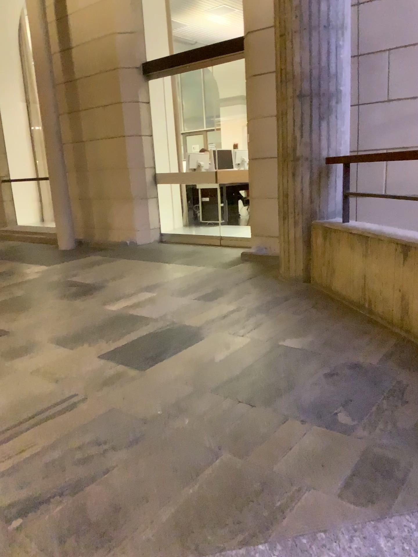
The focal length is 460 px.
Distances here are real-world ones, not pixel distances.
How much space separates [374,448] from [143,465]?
2.44 feet

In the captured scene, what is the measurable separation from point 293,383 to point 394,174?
240cm

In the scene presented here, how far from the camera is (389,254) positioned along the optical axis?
99.6 inches

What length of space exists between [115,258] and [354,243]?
2792mm

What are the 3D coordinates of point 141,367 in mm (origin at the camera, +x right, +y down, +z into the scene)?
(-319, 457, 2223)

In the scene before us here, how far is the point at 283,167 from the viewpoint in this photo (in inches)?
139

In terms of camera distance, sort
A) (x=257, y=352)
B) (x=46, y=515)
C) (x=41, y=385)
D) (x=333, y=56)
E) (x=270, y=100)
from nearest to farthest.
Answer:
(x=46, y=515) → (x=41, y=385) → (x=257, y=352) → (x=333, y=56) → (x=270, y=100)

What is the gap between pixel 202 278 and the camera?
3896mm

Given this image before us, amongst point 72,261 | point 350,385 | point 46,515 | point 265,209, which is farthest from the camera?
point 72,261

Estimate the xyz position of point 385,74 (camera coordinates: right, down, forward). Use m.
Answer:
(1.45, -1.62, 3.78)

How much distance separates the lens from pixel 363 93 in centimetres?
394

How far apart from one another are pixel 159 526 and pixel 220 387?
80 centimetres

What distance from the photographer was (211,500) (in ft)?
4.28

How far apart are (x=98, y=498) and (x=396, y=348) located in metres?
1.57

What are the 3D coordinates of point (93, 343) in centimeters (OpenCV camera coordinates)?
(-63, 40, 257)

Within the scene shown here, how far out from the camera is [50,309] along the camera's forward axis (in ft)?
10.8

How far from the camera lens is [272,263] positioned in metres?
4.36

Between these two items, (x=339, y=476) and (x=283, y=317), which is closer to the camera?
(x=339, y=476)

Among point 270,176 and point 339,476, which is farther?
point 270,176

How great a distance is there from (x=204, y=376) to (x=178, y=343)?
1.46 feet

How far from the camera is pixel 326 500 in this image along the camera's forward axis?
128 cm

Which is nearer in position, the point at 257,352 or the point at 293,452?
the point at 293,452

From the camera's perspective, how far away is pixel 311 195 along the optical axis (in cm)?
340
